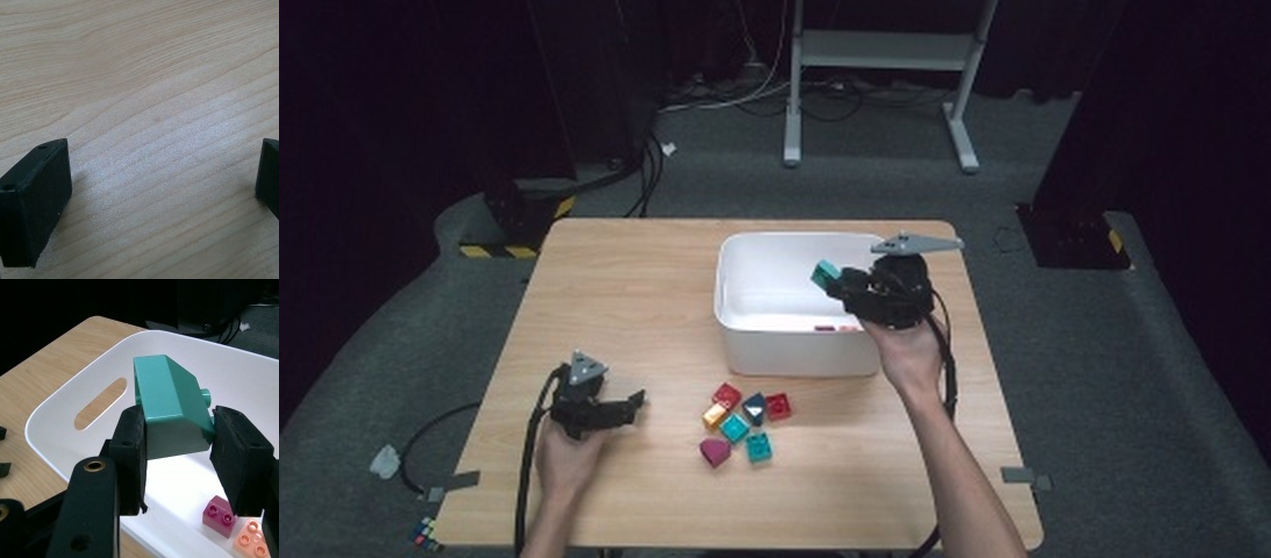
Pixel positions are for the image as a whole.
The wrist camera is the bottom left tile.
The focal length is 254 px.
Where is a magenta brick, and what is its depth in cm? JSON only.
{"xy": [216, 516], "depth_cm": 25.1}
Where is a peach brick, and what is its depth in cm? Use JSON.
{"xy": [251, 541], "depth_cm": 24.0}
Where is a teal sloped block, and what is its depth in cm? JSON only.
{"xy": [170, 404], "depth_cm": 9.6}
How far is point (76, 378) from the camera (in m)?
0.249
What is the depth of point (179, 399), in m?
0.098
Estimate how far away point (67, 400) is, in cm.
25.0
